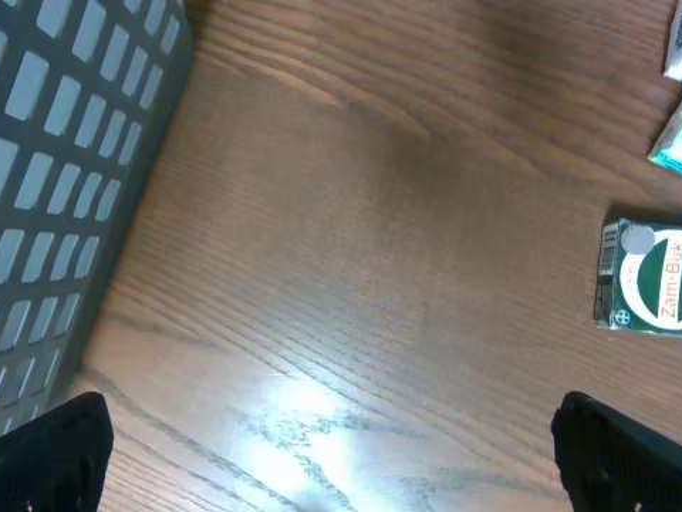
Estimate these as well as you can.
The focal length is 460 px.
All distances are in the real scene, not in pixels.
Going straight from the point at column 380, row 202 to the point at column 415, row 273 covers 5.2 centimetres.
The camera sees the point at column 557, row 20 at a depth of 30.0 centimetres.
Taking depth into account, the point at column 338, row 480 and the point at column 287, row 307 are 11.6 centimetres apart.
The point at column 287, row 307 appears at a camera distance of 30.7 centimetres.
